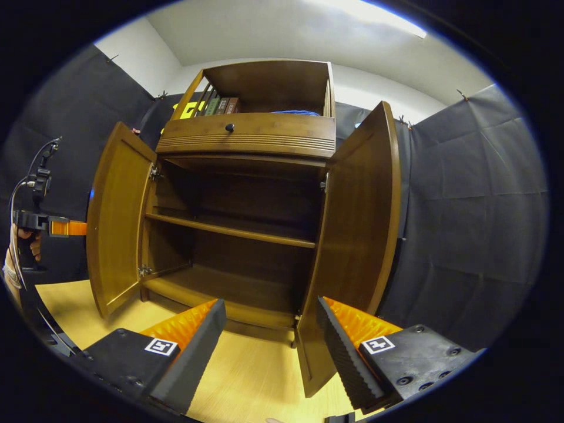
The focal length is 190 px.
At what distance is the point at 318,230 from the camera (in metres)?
0.468

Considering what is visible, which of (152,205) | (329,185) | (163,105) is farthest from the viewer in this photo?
(163,105)

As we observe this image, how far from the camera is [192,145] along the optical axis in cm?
49.5

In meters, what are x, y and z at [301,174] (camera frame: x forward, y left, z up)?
(0.603, -0.066, 0.139)

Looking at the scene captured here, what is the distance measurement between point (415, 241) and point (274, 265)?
31.98 inches

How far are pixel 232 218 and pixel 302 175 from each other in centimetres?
41.3

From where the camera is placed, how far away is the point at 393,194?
0.518 ft

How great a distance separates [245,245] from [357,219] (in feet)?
2.274

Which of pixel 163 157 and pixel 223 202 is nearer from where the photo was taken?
pixel 163 157

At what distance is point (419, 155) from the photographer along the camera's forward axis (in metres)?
0.932

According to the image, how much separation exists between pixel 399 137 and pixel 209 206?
4.349 feet

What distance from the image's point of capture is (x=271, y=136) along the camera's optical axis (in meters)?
0.472

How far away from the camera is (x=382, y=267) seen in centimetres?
15.3

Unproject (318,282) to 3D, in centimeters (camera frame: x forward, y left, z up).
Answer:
(38.7, -8.3, -18.0)

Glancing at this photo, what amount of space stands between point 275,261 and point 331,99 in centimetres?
77.9

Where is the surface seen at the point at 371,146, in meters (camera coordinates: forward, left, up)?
(0.217, -0.120, 0.098)

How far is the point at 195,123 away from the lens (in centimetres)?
51.1

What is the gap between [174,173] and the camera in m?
0.643

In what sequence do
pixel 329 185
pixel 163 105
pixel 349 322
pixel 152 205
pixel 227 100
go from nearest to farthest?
pixel 349 322
pixel 329 185
pixel 152 205
pixel 227 100
pixel 163 105

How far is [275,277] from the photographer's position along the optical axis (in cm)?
82.4

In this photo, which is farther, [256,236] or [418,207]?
[418,207]

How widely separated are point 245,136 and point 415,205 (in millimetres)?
1038

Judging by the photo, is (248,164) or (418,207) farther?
(418,207)
